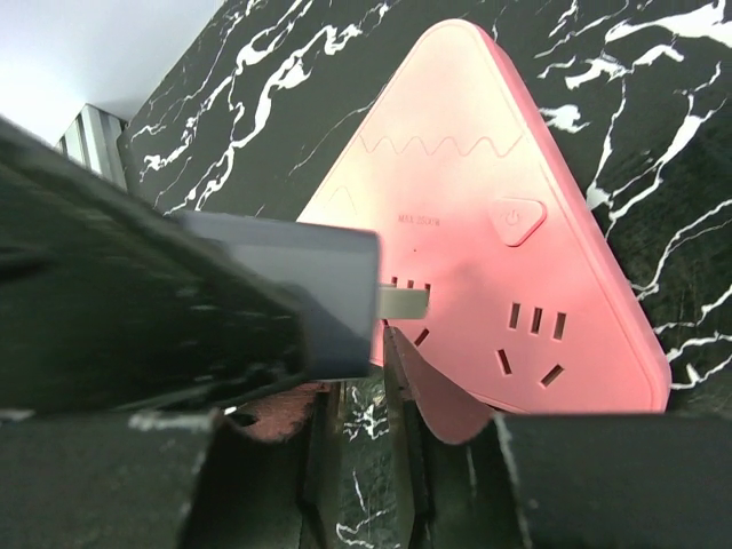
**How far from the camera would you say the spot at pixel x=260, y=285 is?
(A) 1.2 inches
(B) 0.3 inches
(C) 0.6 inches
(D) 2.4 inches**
(D)

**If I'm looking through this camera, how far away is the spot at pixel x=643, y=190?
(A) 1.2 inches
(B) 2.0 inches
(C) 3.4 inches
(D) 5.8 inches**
(D)

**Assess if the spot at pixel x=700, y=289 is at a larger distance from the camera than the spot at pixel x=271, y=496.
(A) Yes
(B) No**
(A)

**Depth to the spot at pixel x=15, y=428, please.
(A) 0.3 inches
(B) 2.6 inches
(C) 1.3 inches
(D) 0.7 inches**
(C)

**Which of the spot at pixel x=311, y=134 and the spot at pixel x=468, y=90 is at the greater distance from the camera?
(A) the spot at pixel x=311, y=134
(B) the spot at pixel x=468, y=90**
(A)

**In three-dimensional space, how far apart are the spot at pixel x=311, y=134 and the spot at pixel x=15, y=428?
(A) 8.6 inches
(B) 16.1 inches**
(A)

